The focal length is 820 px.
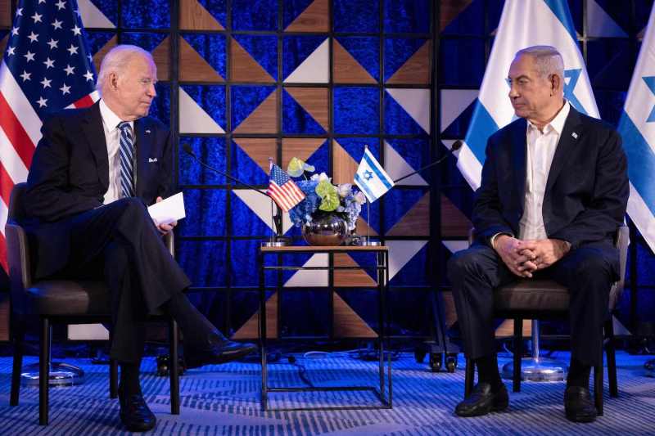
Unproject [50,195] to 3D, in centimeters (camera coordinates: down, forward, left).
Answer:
(-9, 337, 115)

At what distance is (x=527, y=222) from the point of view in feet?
12.2

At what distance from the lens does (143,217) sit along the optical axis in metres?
3.05

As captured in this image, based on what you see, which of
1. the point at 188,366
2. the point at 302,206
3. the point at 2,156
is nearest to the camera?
the point at 188,366

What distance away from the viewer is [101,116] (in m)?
3.65

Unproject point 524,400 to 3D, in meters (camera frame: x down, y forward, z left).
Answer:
(0.80, 3.59, -0.87)

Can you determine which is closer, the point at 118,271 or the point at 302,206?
the point at 118,271

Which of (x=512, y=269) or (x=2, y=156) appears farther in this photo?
(x=2, y=156)

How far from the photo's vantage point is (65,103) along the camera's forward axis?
4.68 metres

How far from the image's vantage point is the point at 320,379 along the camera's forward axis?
430 cm

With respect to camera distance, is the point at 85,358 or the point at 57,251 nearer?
the point at 57,251

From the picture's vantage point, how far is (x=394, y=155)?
526 centimetres

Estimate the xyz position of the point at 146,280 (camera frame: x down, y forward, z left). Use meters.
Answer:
(0.23, 2.99, 0.66)

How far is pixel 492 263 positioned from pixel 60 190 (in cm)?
185

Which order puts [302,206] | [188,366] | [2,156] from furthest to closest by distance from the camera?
1. [2,156]
2. [302,206]
3. [188,366]

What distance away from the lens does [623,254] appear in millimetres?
3557

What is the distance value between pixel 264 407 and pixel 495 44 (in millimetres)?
2692

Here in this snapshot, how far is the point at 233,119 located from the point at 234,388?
1.90m

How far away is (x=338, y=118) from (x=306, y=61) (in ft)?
1.36

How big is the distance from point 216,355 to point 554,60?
2.08m

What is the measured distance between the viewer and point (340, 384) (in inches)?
162

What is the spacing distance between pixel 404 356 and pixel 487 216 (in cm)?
174

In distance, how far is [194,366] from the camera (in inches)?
118
